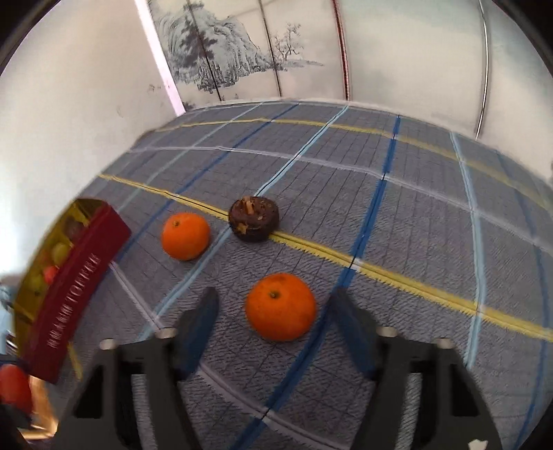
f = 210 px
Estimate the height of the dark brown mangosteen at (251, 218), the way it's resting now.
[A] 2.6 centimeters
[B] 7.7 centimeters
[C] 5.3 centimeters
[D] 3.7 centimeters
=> [A]
